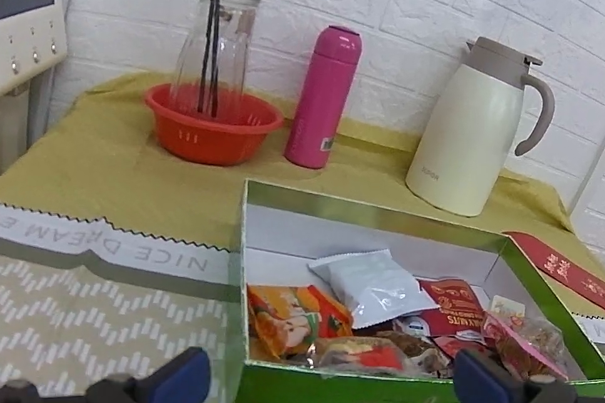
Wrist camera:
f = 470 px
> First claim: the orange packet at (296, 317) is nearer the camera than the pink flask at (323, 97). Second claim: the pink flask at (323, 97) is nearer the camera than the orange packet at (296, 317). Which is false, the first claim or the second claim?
the second claim
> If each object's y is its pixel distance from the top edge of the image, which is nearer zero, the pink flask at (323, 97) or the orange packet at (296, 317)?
the pink flask
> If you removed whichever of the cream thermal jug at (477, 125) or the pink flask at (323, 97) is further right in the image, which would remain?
the pink flask
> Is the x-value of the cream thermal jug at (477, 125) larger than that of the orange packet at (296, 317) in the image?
yes
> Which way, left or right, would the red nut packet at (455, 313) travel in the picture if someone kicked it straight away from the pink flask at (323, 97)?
right
